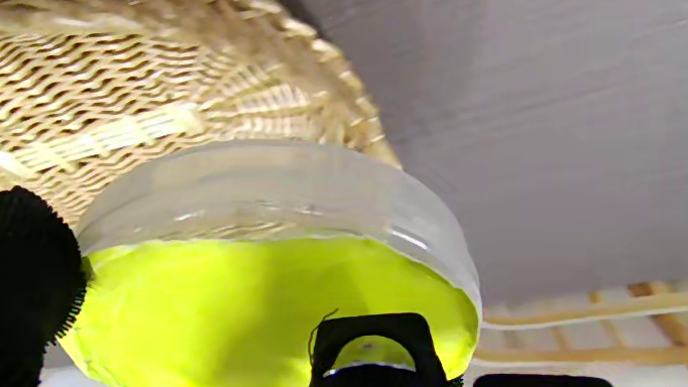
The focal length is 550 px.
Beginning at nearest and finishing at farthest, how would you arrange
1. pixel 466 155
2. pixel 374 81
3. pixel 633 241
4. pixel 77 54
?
1. pixel 77 54
2. pixel 374 81
3. pixel 466 155
4. pixel 633 241

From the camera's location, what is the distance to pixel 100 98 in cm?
26.1

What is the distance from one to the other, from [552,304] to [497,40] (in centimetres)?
30.9

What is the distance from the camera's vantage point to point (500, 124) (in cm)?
30.9

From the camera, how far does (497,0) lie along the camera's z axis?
24.7 cm

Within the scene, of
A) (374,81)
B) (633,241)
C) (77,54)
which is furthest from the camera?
(633,241)

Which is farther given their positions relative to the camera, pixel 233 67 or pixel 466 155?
pixel 466 155

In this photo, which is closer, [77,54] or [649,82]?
[77,54]

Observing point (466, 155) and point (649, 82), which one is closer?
point (649, 82)

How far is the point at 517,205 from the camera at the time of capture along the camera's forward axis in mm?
373

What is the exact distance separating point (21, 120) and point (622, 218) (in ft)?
1.23

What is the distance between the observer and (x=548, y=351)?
479 mm

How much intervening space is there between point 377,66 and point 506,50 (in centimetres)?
5.8

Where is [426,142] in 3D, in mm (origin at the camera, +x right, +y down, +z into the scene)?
(45, -27, 321)

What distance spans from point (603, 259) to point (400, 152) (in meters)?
0.21

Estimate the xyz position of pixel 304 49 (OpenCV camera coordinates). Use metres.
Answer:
(-0.014, -0.047, 0.190)

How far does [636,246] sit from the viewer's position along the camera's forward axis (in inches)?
16.86

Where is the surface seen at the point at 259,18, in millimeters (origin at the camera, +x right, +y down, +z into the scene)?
(-28, -57, 186)

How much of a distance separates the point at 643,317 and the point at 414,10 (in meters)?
0.36

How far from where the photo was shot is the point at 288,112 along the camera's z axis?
274 millimetres

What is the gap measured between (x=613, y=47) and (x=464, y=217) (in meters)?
0.14

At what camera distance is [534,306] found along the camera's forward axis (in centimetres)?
50.1

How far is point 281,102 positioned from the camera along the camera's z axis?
0.27 metres
